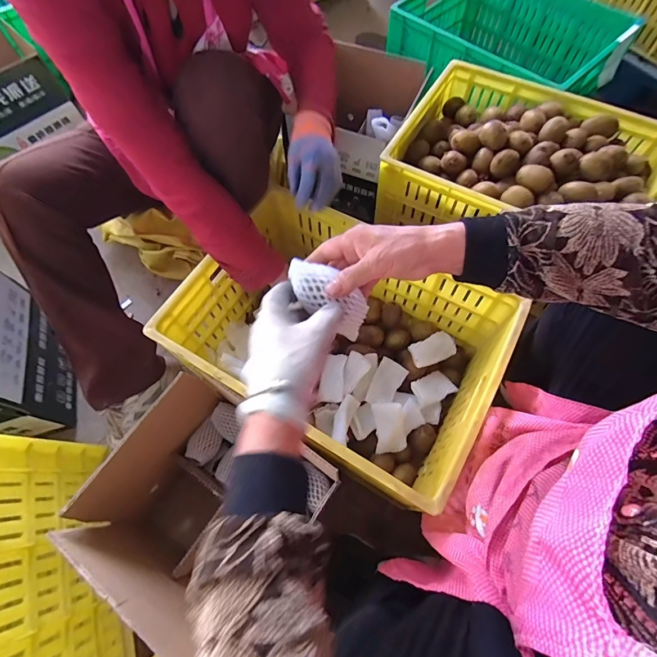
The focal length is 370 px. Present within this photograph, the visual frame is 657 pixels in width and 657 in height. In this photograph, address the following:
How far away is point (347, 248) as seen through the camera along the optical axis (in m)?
0.366

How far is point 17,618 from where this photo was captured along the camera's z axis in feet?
1.474

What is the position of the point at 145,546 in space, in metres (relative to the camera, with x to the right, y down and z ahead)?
(-0.299, 0.357, 0.612)

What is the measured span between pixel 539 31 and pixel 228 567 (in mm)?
1426

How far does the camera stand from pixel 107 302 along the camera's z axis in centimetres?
65.2

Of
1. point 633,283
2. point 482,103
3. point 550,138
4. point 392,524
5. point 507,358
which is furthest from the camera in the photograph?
point 482,103

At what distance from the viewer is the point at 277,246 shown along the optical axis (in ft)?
2.467

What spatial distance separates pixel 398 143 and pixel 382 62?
27.7cm

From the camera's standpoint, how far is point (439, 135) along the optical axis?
79.3 cm

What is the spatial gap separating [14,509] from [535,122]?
1.104m

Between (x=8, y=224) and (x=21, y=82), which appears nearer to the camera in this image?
(x=8, y=224)

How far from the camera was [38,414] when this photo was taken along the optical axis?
67.5 centimetres

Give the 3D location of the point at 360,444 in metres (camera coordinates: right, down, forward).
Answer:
(0.058, 0.205, 0.659)

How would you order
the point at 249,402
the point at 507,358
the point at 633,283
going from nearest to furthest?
the point at 249,402
the point at 633,283
the point at 507,358

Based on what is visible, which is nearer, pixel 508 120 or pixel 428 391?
pixel 428 391

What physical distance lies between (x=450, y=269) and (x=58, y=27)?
1.649 feet

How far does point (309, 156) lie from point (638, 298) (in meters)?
0.426

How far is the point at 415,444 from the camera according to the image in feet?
2.215

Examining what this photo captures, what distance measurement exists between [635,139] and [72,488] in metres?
1.241

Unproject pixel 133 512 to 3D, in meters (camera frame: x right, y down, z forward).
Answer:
(-0.321, 0.304, 0.615)

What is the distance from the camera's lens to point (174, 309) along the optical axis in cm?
59.3

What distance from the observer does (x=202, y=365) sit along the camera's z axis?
533 mm

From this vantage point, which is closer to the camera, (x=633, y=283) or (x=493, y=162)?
(x=633, y=283)
